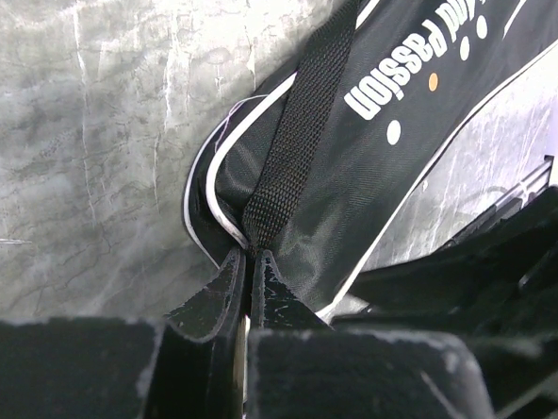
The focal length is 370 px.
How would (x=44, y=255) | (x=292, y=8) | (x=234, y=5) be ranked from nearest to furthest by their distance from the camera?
(x=44, y=255), (x=234, y=5), (x=292, y=8)

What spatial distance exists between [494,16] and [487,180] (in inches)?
7.72

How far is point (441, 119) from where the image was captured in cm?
23.8

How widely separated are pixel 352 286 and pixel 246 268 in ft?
0.389

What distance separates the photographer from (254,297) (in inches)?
3.70

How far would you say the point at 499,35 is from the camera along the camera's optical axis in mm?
280

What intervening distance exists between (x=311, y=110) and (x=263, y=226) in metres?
0.057

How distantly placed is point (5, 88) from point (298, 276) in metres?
0.129

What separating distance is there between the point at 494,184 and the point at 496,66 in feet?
0.595

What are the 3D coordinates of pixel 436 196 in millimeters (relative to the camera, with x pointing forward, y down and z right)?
(321, -11, 136)

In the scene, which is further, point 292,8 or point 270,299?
point 292,8

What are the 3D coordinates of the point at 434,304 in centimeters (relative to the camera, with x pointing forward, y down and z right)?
(20.8, 5.3, 8.7)

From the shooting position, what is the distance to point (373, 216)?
20.4 centimetres

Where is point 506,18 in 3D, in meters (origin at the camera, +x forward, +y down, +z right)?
(0.284, -0.145, 0.173)

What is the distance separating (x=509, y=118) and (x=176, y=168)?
417mm

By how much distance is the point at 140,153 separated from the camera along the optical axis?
0.419 ft

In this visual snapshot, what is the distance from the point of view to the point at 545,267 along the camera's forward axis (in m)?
0.173

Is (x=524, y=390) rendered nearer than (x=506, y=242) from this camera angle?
Yes

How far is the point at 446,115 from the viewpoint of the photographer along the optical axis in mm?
242

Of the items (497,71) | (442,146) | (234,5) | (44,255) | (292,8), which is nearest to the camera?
(44,255)

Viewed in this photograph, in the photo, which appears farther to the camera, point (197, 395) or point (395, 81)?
point (395, 81)

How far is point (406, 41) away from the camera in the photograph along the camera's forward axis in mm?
198

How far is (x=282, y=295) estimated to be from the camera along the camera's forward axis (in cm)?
9.5
